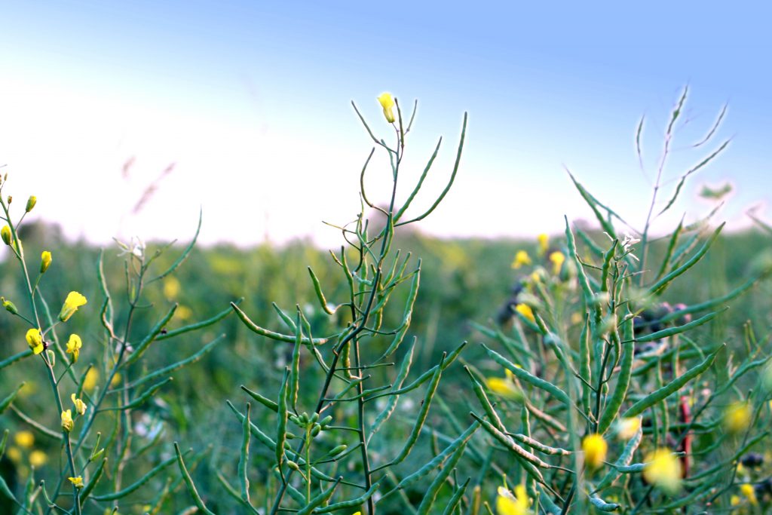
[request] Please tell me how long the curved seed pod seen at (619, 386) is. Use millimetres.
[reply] about 60 mm
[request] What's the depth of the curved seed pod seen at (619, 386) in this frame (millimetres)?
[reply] about 449 mm
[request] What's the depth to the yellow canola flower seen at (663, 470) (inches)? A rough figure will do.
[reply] about 13 in
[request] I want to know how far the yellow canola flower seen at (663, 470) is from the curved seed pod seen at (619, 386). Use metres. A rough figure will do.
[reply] about 0.13 m
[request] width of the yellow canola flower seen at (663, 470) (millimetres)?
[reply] about 14 mm
